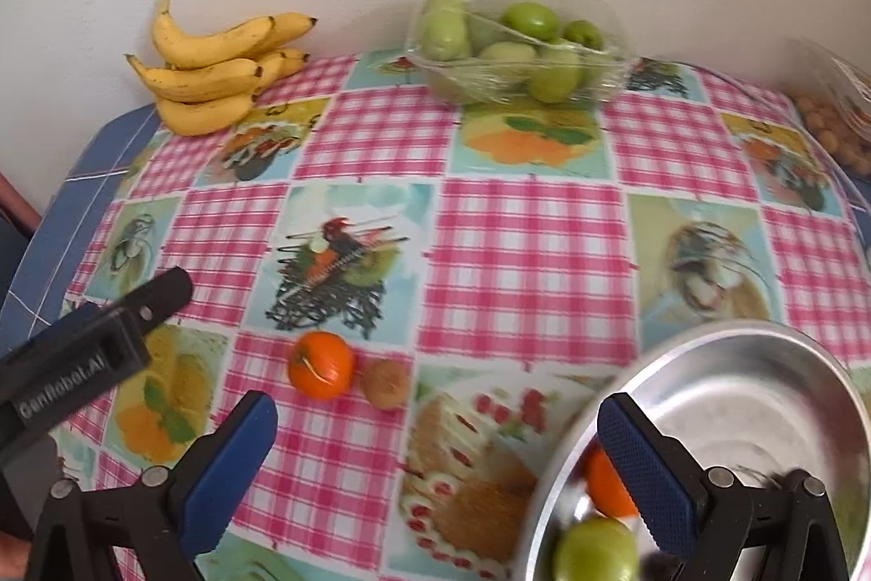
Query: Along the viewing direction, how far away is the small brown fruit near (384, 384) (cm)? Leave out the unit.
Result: 18.6
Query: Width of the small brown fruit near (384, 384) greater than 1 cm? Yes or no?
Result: yes
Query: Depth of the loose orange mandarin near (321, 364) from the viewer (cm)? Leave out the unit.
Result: 18.6
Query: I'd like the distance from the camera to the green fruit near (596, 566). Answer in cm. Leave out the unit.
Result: 12.0
